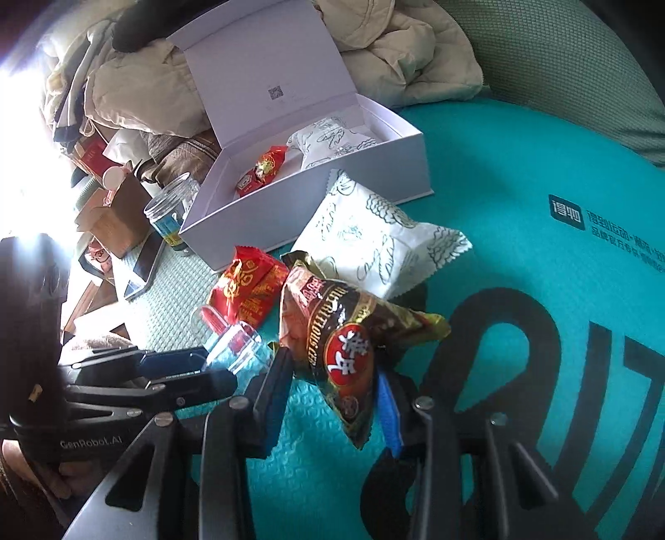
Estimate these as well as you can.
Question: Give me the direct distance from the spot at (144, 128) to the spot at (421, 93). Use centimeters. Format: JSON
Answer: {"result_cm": 47.0}

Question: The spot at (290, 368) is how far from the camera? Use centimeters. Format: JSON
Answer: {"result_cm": 11.1}

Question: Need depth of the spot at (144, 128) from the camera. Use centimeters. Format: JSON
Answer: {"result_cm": 28.6}

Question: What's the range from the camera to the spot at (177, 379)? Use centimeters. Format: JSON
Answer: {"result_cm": 11.4}

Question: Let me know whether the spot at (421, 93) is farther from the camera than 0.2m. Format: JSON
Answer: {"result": true}

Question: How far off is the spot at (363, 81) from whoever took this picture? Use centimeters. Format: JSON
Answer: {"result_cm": 29.0}

